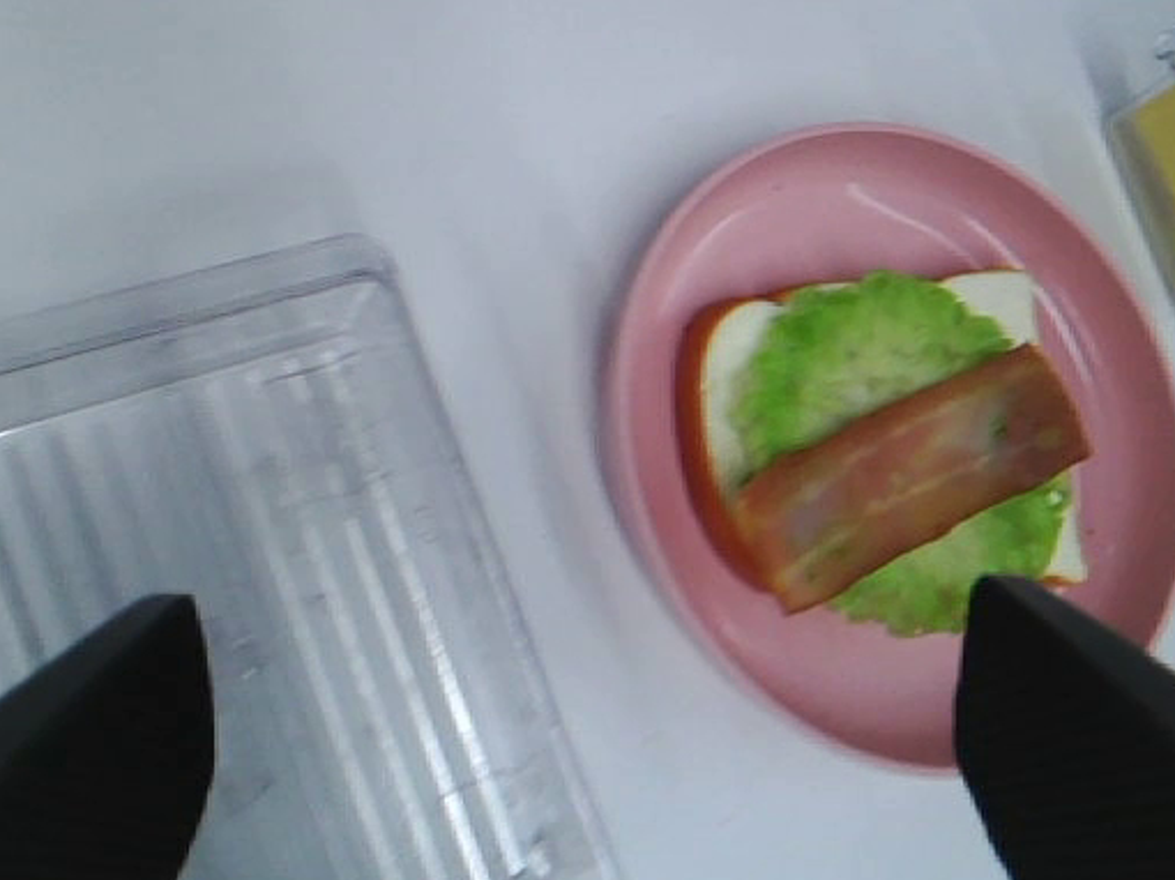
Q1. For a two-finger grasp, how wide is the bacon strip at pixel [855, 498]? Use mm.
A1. ~43 mm

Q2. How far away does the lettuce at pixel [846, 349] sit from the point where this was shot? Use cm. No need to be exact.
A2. ~36 cm

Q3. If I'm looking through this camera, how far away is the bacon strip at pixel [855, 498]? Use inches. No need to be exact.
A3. ~14 in

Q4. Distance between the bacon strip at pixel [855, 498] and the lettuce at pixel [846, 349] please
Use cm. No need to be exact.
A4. ~5 cm

